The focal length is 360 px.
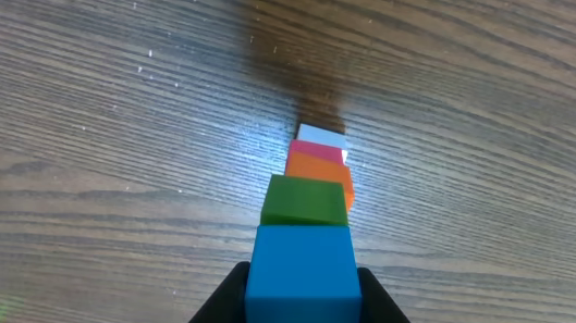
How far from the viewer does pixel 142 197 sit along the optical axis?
223mm

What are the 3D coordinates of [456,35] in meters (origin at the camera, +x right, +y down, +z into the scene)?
(0.084, -0.062, 0.175)

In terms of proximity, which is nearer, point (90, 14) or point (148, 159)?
point (90, 14)

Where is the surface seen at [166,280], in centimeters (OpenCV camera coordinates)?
(-8.4, 8.3, 24.7)

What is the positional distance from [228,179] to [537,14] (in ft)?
0.596

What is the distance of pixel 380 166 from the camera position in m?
0.204

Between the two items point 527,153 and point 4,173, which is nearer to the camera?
point 527,153

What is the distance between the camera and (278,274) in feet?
0.267

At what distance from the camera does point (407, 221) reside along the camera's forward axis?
0.216 meters

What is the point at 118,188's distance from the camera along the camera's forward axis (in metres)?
0.222

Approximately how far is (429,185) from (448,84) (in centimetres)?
5.9

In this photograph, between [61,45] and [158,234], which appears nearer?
[61,45]

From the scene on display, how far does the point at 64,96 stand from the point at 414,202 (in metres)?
0.208

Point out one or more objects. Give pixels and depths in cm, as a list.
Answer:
- wooden table (84, 106): 20.3 cm
- blue cube (303, 261): 8.5 cm

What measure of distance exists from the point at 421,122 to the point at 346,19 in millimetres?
68

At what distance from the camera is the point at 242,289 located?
0.079 m

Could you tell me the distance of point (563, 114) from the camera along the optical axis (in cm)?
18.5

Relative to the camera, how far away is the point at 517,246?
0.217 meters
